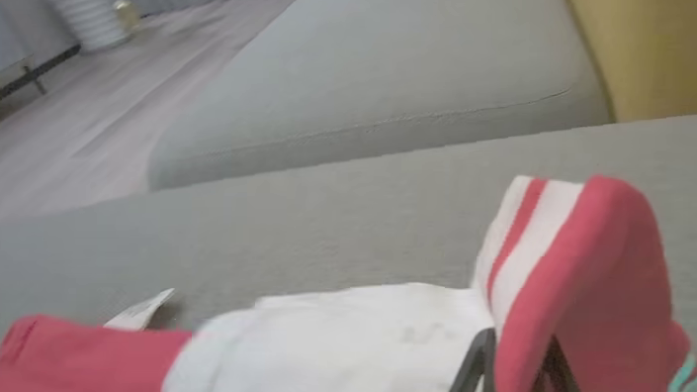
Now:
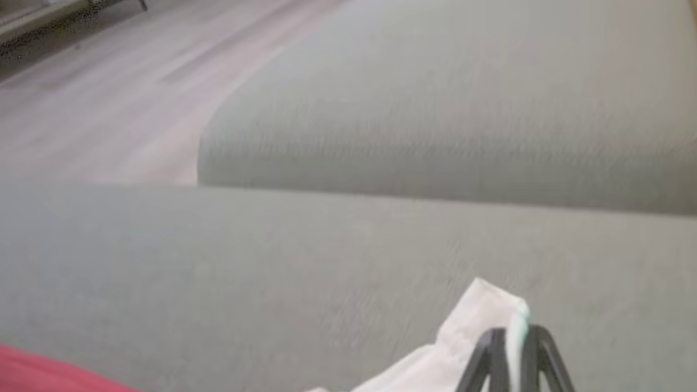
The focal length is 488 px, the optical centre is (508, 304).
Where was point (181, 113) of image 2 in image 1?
[105, 178]
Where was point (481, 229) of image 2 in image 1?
[411, 156]
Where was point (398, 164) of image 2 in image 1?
[333, 147]
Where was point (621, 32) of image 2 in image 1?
[501, 14]
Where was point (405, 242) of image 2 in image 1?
[352, 173]
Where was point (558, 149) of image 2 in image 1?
[465, 108]
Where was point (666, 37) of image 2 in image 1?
[540, 13]
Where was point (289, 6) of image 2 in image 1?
[191, 64]
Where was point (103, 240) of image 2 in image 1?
[96, 227]
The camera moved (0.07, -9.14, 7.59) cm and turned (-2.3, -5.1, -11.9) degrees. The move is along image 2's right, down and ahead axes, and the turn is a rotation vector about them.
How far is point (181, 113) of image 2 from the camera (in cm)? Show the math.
Match in image 1: (105, 178)
Lens distortion: too large to triangulate
Depth by eye ~ 137.0 cm
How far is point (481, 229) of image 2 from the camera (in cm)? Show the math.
Match in image 1: (411, 156)
Lens distortion: small
Without the rotation = (411, 156) rotated by (2.3, 5.1, 11.9) degrees = (489, 124)
Shift in y = 124 - 229 = -105 px
Pixels from centre = 124 - 304 = -180 px
Depth = (focal length * move down - pixels from centre * move ahead) / shift = (488 * (-9.14) - (-180) * 7.59) / (-105) = (-4460.32 - (-1366.2)) / (-105) = -3094.12 / (-105) = 29.5 cm
